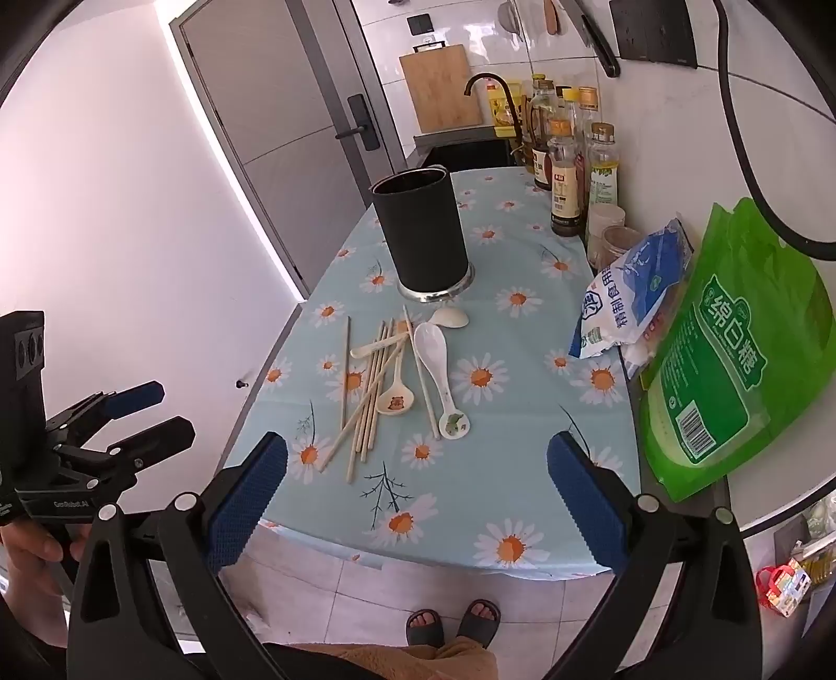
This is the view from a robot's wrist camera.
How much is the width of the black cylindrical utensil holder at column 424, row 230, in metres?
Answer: 0.103
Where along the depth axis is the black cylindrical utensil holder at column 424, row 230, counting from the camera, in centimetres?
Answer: 38.3
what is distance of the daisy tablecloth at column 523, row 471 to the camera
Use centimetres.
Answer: 26.6
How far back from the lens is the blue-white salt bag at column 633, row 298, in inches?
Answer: 11.0
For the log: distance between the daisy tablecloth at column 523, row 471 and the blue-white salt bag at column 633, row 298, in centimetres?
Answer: 21.0
